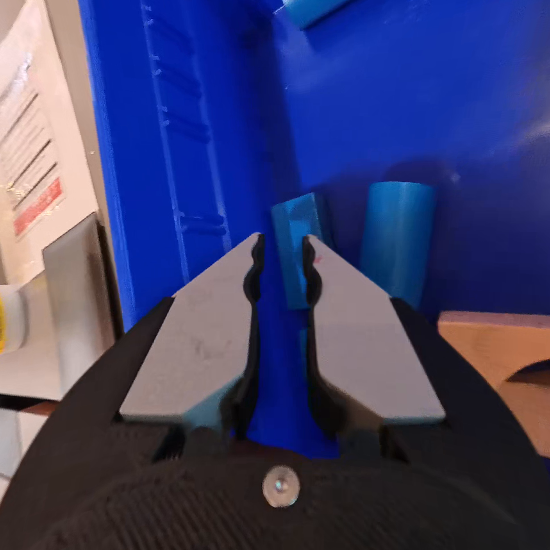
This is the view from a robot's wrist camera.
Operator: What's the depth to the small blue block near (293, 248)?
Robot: Approximately 174 millimetres.
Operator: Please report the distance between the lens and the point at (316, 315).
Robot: Roughly 88 millimetres from the viewpoint.
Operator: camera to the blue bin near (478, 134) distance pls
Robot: About 138 millimetres.
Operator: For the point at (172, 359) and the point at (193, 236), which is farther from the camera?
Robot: My answer is the point at (193, 236).
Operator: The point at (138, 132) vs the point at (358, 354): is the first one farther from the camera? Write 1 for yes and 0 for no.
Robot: 1
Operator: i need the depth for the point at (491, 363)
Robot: Looks like 117 millimetres.
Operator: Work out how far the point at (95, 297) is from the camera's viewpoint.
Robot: Maybe 295 millimetres.
